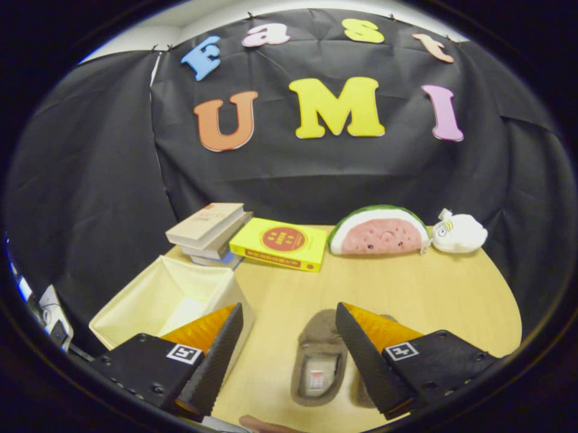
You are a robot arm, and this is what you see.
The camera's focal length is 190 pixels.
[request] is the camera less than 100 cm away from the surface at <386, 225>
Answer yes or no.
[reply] Yes.
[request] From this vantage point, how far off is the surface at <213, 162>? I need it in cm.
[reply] Depth: 85.1 cm.
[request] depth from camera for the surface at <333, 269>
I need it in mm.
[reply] It's roughly 487 mm from the lens.
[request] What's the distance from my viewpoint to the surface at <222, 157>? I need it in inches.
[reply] 32.8 in or so.
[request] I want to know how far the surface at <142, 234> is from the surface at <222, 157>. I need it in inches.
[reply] It's about 25.0 in.
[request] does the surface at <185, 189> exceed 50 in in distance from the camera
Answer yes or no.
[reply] No.
